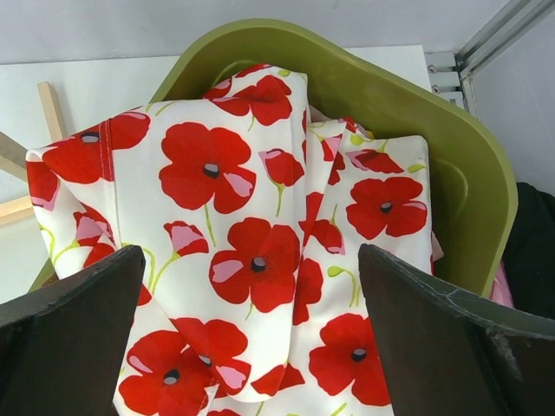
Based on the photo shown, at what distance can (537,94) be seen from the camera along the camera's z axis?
1.478 feet

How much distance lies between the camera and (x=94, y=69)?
0.440 metres

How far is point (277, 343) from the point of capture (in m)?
0.241

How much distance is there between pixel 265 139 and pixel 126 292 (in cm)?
15.4

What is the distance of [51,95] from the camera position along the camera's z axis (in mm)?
410

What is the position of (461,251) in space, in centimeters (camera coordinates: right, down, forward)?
(15.0, 3.6, 31.5)

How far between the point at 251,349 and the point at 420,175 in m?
0.192

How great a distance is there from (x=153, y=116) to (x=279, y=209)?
0.101m

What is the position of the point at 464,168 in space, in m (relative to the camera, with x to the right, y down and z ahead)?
(0.157, -0.033, 0.327)

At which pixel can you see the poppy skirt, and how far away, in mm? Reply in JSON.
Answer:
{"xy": [234, 199], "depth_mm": 241}

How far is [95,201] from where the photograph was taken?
0.206m

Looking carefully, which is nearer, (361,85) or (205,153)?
(205,153)

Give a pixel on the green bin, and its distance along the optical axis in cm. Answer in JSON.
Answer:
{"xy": [460, 156], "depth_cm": 32.4}

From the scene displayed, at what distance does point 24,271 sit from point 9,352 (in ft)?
1.294

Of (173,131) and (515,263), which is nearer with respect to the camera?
(173,131)

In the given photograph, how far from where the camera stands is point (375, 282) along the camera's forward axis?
0.131m

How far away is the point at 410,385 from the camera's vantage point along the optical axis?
0.340ft

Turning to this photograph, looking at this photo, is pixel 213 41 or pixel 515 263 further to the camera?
pixel 515 263

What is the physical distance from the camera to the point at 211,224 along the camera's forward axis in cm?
23.2
